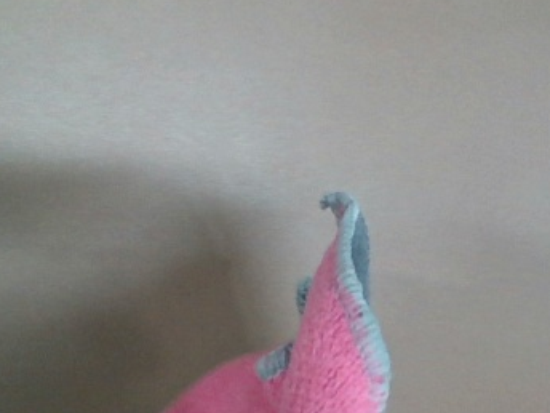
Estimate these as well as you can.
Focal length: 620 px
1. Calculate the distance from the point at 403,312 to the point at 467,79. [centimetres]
12.4 cm
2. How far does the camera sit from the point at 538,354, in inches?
12.9 in
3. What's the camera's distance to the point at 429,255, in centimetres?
30.9 cm
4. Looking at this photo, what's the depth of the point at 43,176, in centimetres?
26.7 cm
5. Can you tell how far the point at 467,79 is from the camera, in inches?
12.2 in
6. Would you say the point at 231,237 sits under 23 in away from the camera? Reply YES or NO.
YES
